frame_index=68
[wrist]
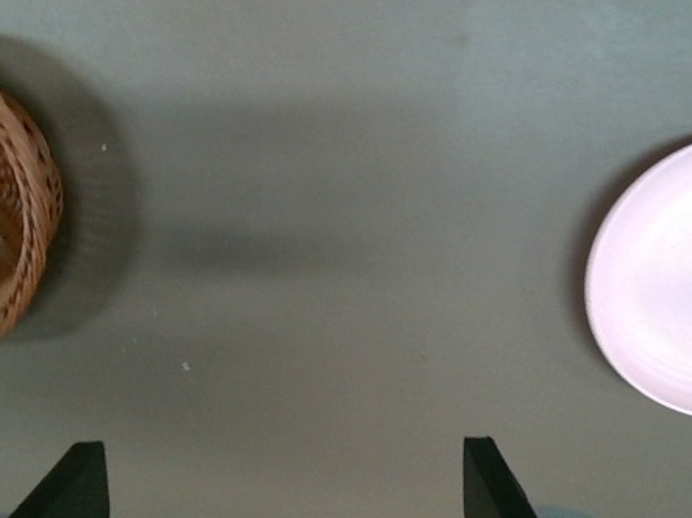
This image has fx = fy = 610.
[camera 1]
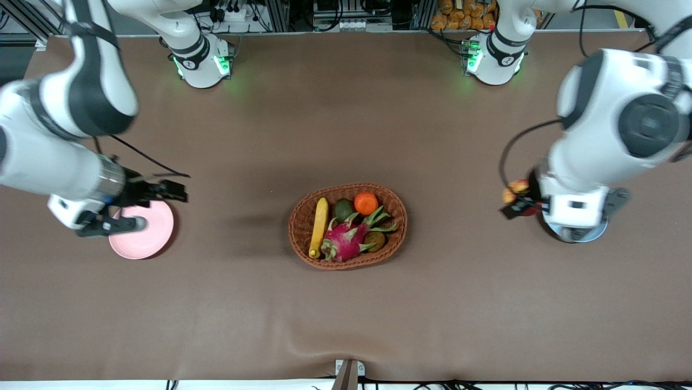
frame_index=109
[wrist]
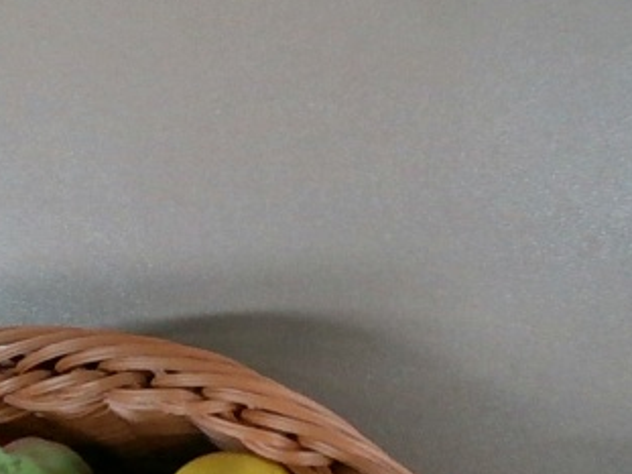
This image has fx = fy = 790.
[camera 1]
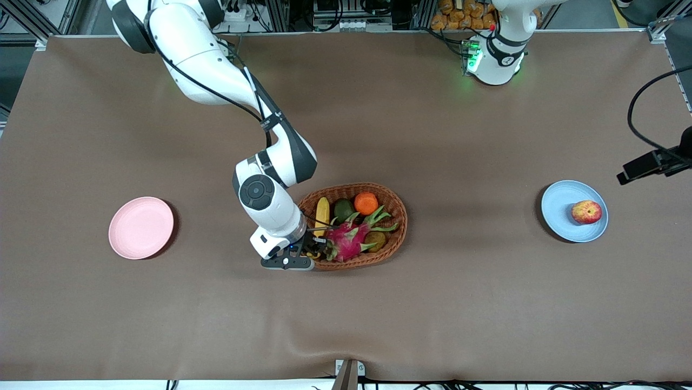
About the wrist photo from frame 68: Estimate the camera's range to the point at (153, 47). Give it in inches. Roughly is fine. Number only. 17
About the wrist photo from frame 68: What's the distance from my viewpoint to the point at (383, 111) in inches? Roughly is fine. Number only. 16
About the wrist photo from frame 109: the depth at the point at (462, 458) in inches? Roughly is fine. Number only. 9
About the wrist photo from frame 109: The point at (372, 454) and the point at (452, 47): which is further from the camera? point at (452, 47)
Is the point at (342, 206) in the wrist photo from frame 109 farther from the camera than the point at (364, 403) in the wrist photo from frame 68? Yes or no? No.
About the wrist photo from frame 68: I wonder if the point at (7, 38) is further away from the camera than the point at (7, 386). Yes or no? No.
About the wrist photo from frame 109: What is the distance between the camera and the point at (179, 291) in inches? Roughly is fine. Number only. 10
